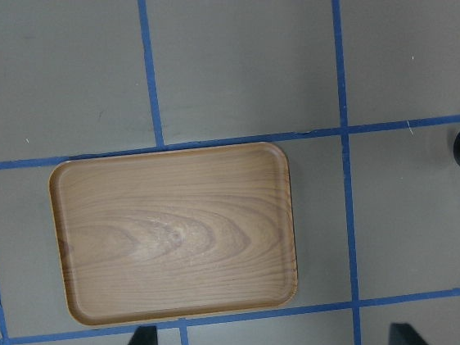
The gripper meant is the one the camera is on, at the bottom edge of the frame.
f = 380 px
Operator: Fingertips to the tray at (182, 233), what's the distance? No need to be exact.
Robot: 36 cm, roughly.
